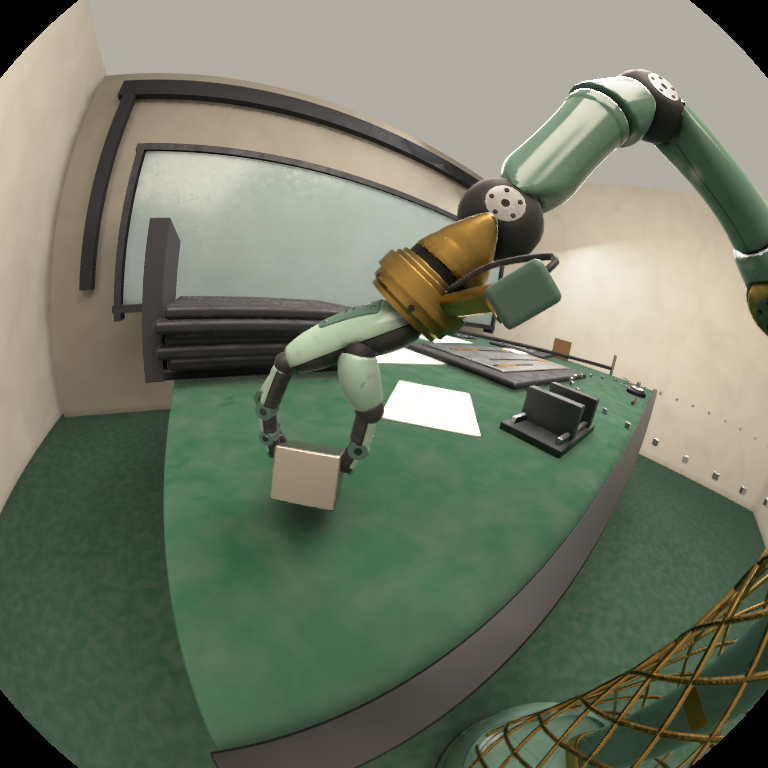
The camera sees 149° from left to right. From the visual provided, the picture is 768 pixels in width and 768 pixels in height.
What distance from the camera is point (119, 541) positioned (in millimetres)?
700

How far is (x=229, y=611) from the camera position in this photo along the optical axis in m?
0.13

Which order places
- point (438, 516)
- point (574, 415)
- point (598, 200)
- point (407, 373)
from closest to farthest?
point (438, 516) < point (574, 415) < point (407, 373) < point (598, 200)

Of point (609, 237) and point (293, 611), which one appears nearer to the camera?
point (293, 611)

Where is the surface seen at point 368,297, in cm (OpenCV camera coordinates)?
(-9.9, -55.3, 183.7)

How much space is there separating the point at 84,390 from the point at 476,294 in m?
2.50

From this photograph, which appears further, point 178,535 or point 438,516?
point 438,516

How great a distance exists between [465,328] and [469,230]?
342.7 centimetres

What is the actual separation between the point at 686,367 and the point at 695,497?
1.17 m

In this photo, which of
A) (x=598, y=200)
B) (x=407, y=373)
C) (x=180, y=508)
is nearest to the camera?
(x=180, y=508)

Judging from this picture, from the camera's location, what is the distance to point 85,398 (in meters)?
1.35

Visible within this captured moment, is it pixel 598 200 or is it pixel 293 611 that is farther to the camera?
pixel 598 200

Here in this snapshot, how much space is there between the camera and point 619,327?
2.26 meters

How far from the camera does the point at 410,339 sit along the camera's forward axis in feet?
0.57

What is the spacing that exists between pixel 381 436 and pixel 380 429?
0.070 ft

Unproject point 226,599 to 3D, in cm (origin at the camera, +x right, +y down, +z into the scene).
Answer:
(-10.0, 13.7, 13.4)

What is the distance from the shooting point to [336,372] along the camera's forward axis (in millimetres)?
663

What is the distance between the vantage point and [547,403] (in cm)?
45.2

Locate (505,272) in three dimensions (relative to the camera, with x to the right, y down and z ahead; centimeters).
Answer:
(152.1, -139.6, 331.1)

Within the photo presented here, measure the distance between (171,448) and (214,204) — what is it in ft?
4.70

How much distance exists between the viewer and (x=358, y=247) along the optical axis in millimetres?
1676

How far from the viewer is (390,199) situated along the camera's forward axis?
1673mm

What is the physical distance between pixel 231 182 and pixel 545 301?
166.6 centimetres
